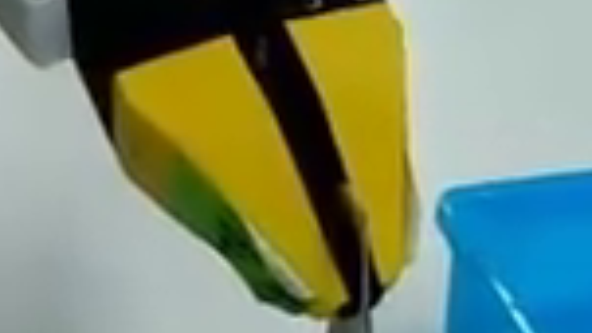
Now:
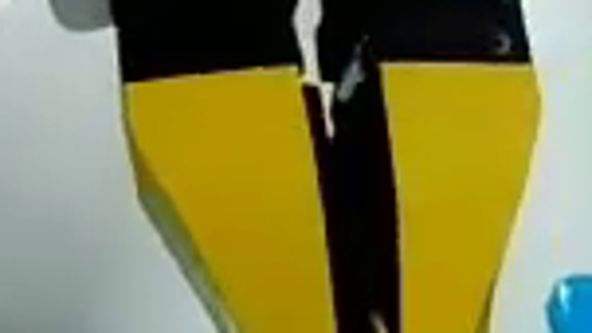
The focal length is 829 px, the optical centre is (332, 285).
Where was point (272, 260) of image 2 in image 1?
[221, 165]
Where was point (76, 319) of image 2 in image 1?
out of view
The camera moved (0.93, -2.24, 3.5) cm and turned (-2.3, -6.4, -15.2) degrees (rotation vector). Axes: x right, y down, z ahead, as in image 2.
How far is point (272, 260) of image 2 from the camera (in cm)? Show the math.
Same point in image 1: (221, 165)
Lens distortion: small
Corrected for the turn = (221, 165) rotated by (2.3, 6.4, 15.2) degrees = (352, 119)
Disparity in y = 119 - 260 = -141 px
Pixels from centre = 119 - 285 = -166 px
Depth = (focal length * move down - pixels from centre * move ahead) / disparity = (829 * (-2.24) - (-166) * 3.5) / (-141) = (-1856.96 - (-581)) / (-141) = -1275.96 / (-141) = 9.0 cm
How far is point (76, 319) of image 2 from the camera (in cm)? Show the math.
Same point in image 1: out of view, so can't triangulate
Estimated depth ~ 24.4 cm
